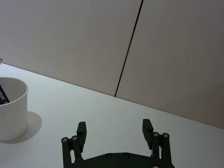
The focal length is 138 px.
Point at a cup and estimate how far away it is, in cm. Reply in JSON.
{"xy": [12, 109], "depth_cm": 24.1}
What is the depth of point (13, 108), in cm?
24.4
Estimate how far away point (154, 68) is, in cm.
40.9
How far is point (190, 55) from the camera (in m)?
0.37
